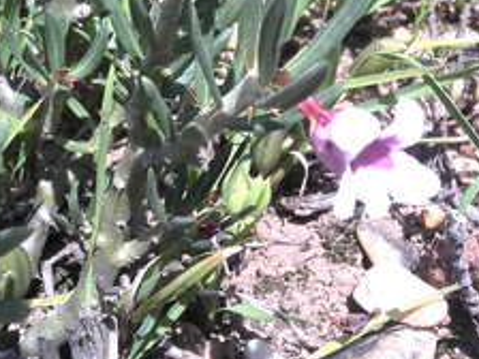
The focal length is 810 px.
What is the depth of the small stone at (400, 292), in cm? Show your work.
Endpoints: (353, 291), (448, 318)
True span ≈ 2.7 cm
Span in the image = sqrt((448 - 353)^2 + (318 - 291)^2) = 99 px
Depth = focal length * true span / span in the image = 810 * 2.7 / 99 = 22.1 cm
